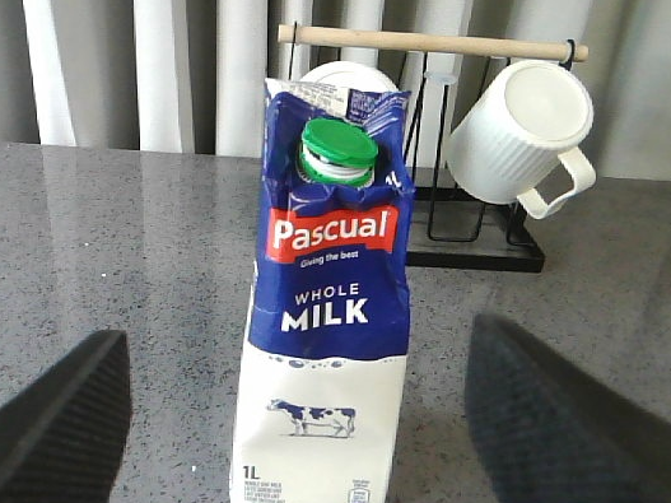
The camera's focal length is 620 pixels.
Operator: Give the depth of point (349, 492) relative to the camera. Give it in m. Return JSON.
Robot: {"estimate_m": 0.307}
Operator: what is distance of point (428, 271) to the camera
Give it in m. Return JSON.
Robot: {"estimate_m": 0.518}
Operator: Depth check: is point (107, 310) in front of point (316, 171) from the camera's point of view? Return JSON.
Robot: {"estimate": false}
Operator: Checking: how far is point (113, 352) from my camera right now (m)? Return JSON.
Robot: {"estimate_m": 0.099}
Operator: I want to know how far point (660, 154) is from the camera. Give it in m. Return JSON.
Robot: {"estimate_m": 0.725}
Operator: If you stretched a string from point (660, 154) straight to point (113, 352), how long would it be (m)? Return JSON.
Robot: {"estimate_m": 0.757}
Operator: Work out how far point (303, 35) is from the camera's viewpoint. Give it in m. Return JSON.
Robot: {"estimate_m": 0.471}
